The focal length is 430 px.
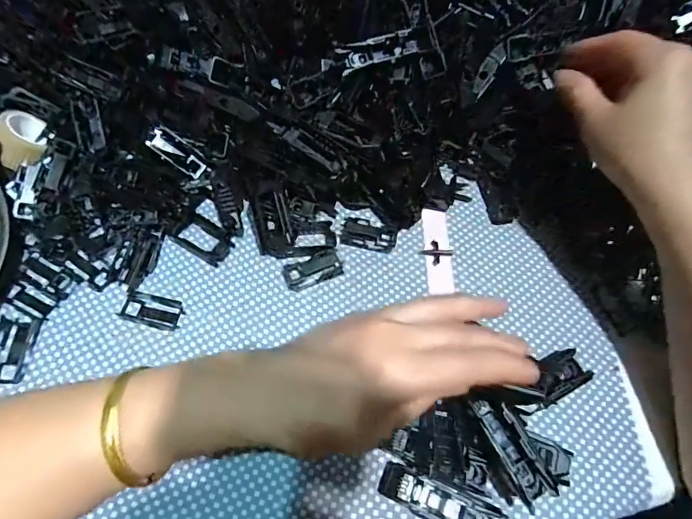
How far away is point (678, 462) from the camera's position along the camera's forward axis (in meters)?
0.256

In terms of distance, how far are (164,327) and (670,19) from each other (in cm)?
42.8

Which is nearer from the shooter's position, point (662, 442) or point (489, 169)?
point (662, 442)

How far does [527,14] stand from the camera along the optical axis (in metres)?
0.355

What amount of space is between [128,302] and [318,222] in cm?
14.1

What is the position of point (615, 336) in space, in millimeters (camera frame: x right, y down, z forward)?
(185, 53, 294)

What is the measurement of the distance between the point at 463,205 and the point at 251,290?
17.4 centimetres

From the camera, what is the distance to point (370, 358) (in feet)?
0.622

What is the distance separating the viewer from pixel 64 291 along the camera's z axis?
283 millimetres

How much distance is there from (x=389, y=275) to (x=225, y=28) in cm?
23.9

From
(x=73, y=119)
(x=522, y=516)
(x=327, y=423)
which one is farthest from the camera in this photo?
(x=73, y=119)

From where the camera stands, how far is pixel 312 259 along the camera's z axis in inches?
12.02

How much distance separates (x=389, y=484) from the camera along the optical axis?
9.62 inches

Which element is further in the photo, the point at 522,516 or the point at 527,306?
the point at 527,306

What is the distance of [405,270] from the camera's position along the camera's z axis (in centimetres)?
30.8

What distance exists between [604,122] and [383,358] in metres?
0.189

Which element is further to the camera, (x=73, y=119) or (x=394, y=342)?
(x=73, y=119)

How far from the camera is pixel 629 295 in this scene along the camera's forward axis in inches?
11.84

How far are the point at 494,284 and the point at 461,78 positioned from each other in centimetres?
16.3

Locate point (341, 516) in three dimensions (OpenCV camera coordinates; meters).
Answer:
(-0.003, 0.142, 0.237)

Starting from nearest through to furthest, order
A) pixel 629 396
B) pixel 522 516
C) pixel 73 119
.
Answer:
1. pixel 522 516
2. pixel 629 396
3. pixel 73 119

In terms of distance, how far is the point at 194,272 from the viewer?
298mm

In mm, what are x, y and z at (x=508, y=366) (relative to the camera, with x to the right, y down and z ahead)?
(77, 51, 203)
